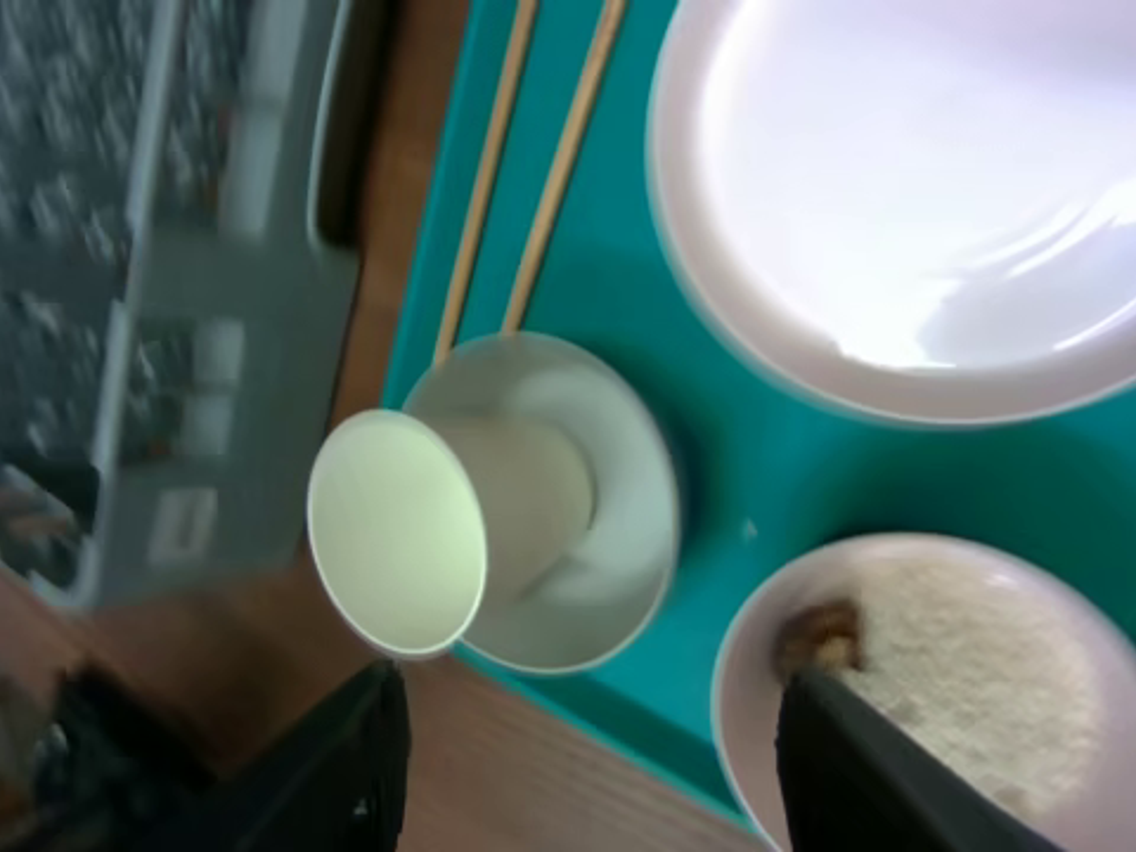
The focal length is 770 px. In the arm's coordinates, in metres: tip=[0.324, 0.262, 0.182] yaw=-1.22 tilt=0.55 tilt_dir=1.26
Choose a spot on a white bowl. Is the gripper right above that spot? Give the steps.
White bowl: pixel (1125, 815)
Going straight down, the gripper lands at: (831, 475)
Offset right in the picture ≈ 0.085 m
Offset up in the picture ≈ -0.081 m
Picture right, in the arm's axes = (cos(yaw), sin(yaw)) = (cos(-1.22), sin(-1.22)) = (0.344, -0.939)
Picture up, in the arm's axes = (-sin(yaw), cos(yaw)) = (0.939, 0.344)
Move = offset right × picture right + offset up × picture up = 0.085 × (0.344, -0.939) + (-0.081) × (0.939, 0.344) = (-0.047, -0.108) m
New position = tip + move = (0.324, 0.262) + (-0.047, -0.108) = (0.277, 0.154) m
Length of the move = √((-0.047)² + (-0.108)²) = 0.118 m
Lined up (within 0.02 m)? 0.118 ≥ 0.02, so no
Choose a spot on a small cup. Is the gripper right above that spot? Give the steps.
Small cup: pixel (450, 498)
Going straight down, the gripper lands at: (831, 475)
Offset right in the picture ≈ -0.100 m
Offset up in the picture ≈ -0.003 m
Picture right, in the arm's axes = (cos(yaw), sin(yaw)) = (cos(-1.22), sin(-1.22)) = (0.344, -0.939)
Picture up, in the arm's axes = (-sin(yaw), cos(yaw)) = (0.939, 0.344)
Move = offset right × picture right + offset up × picture up = -0.100 × (0.344, -0.939) + (-0.003) × (0.939, 0.344) = (-0.037, 0.093) m
New position = tip + move = (0.324, 0.262) + (-0.037, 0.093) = (0.287, 0.355) m
Length of the move = √((-0.037)² + 0.093²) = 0.100 m
Lined up (within 0.02 m)? 0.100 ≥ 0.02, so no
